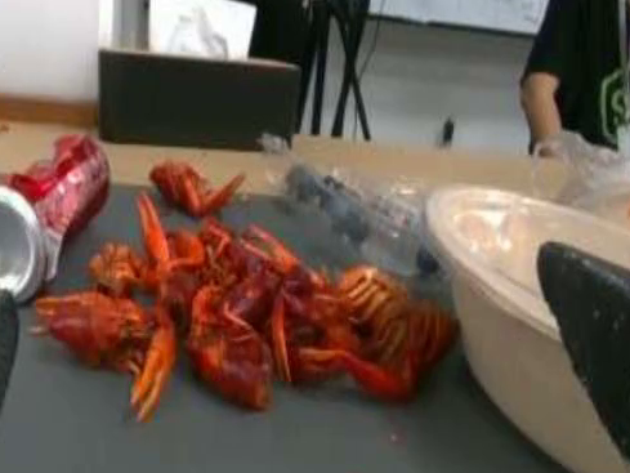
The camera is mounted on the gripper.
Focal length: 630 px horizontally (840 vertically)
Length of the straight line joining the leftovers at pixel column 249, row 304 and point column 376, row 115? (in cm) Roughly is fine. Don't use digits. two hundred sixty-three centimetres
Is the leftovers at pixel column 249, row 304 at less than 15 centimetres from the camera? no
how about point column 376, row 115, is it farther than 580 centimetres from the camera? no
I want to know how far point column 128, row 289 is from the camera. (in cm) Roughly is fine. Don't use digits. thirty-seven centimetres
